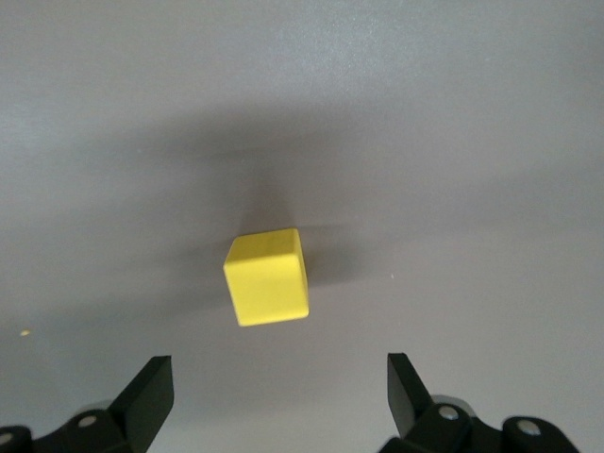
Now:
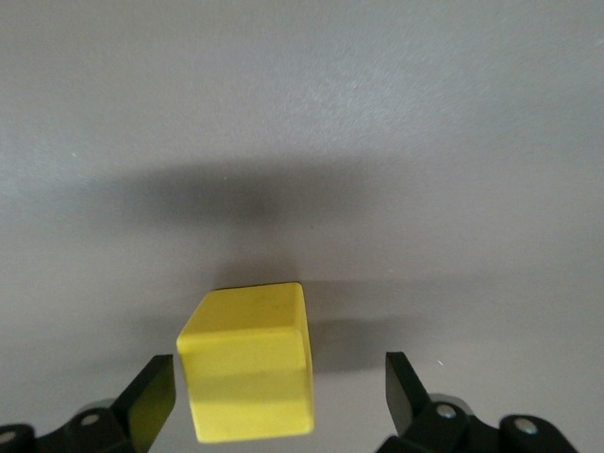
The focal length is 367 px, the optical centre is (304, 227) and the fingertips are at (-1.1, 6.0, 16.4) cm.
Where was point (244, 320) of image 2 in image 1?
[263, 252]
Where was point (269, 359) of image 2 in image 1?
[280, 274]
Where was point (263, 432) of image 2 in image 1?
[279, 317]
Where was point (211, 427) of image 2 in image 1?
[248, 315]
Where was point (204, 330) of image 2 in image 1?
[239, 259]
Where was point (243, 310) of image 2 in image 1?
[261, 247]
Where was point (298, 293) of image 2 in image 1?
[295, 234]
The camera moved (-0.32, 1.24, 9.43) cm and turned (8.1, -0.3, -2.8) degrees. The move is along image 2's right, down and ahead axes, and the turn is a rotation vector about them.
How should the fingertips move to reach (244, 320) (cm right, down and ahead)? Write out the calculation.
In image 1: (263, 252)
Lens distortion: small
Corrected for the turn = (263, 252) rotated by (-8.1, 0.3, 2.8) degrees = (262, 303)
Shift in x = 262 − 244 = 18 px
Pixels from centre = 262 − 304 = -42 px
Depth = (focal length × move right − pixels from centre × move ahead) / shift = (367 × (-0.32) − (-42) × 9.43) / 18 = (-117.44 − (-396.06)) / 18 = 278.62 / 18 = 15.5 cm
Right of the camera = (x − centre x) × depth / focal length = (244 − 304) × 15.5 / 367 = -2.5 cm
Down from the camera = (y − centre y) × depth / focal length = (320 − 227) × 15.5 / 367 = 3.9 cm
Offset = (right, down, depth) − fingertips = (-2.5, 3.9, 15.5) − (-1.1, 6.0, 16.4) = (-1.4, -2.1, -0.9) cm
Is that point where the fingertips would close? no
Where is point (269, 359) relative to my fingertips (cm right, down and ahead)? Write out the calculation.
In image 1: (280, 274)
Lens distortion: small
Corrected for the turn = (280, 274) rotated by (-8.1, 0.3, 2.8) degrees = (278, 327)
Shift in y = 327 − 359 = -32 px
Pixels from centre = 327 − 227 = 100 px
Depth = (focal length × move down − pixels from centre × move ahead) / shift = (367 × 1.24 − 100 × 9.43) / (-32) = (455.08 − 943) / (-32) = -487.92 / (-32) = 15.2 cm
Right of the camera = (x − centre x) × depth / focal length = (269 − 304) × 15.2 / 367 = -1.4 cm
Down from the camera = (y − centre y) × depth / focal length = (359 − 227) × 15.2 / 367 = 5.5 cm
Offset = (right, down, depth) − fingertips = (-1.4, 5.5, 15.2) − (-1.1, 6.0, 16.4) = (-0.3, -0.5, -1.2) cm
Is that point where the fingertips would close? yes
